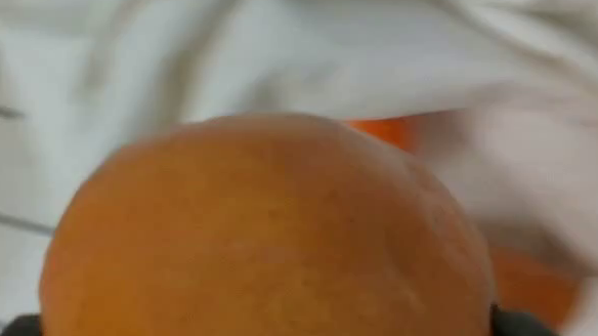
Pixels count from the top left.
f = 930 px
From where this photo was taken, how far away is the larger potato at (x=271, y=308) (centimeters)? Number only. 9.4
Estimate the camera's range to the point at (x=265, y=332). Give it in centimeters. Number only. 9.3
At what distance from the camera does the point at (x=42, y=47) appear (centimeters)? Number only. 30.9
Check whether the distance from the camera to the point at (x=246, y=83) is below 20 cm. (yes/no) No
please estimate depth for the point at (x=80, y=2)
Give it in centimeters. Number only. 30.8
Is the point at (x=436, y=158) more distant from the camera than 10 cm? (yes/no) Yes
